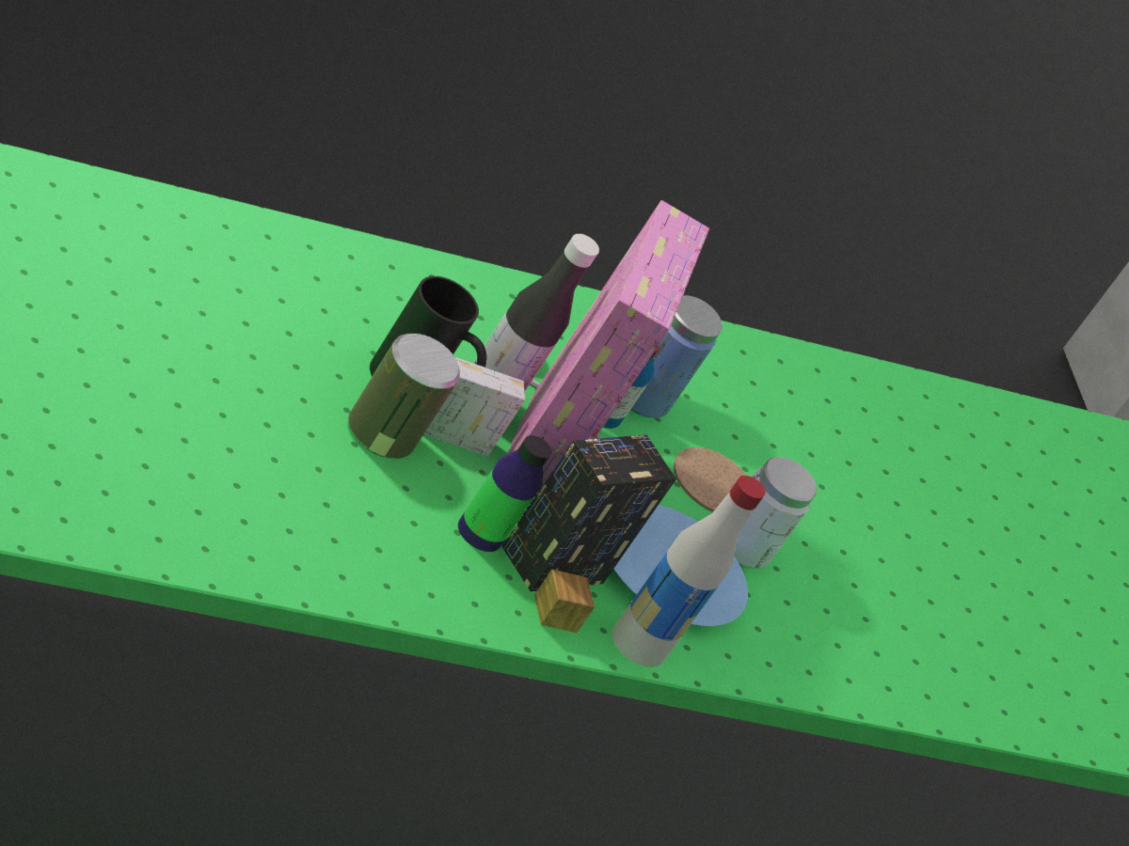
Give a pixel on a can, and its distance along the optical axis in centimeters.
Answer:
(404, 396), 418.3 centimeters

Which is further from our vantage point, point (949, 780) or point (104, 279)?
point (949, 780)

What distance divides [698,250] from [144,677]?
3.016 ft

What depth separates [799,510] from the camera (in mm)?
4346

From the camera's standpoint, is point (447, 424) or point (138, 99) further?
point (138, 99)

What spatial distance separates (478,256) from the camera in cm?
564.0

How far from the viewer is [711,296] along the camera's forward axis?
5.833 meters

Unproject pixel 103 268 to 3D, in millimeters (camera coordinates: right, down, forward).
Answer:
(-456, -153, 4239)

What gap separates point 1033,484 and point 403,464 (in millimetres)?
850

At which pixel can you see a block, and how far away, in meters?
(564, 601), 4.148 meters

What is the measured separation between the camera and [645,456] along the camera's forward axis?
13.685 feet

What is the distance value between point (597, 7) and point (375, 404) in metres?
2.118

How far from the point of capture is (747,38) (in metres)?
6.365

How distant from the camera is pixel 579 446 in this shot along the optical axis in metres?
4.131

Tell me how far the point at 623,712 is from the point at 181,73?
1106 mm

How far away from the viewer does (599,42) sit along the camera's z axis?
6.159 meters

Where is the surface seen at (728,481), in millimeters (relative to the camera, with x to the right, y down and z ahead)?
(172, 61, 4476)

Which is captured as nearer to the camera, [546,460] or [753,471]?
[546,460]

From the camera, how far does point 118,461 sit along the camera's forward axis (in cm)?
404.2
